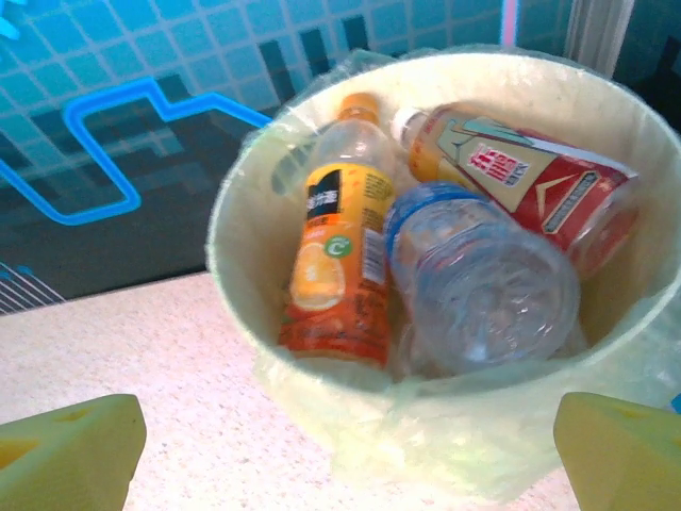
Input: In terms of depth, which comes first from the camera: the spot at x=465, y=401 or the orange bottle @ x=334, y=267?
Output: spot at x=465, y=401
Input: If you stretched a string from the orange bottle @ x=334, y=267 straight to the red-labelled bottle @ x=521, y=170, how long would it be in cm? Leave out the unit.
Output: 12.1
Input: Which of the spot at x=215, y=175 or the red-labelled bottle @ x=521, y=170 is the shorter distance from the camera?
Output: red-labelled bottle @ x=521, y=170
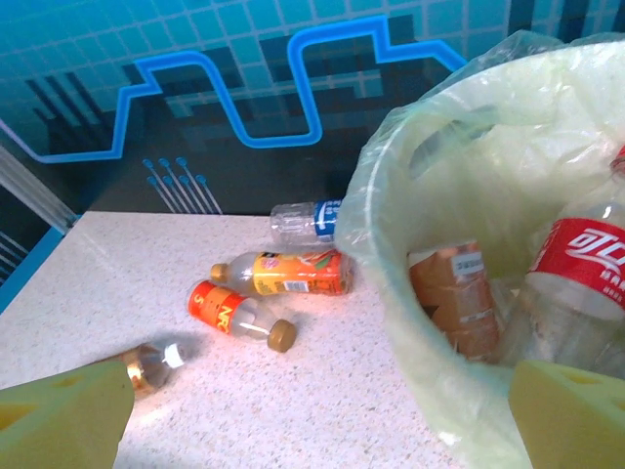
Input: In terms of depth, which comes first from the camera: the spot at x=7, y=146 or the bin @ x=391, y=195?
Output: bin @ x=391, y=195
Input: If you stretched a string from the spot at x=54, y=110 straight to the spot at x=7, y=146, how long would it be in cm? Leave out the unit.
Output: 20.1
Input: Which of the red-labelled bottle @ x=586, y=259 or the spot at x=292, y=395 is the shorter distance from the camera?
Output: red-labelled bottle @ x=586, y=259
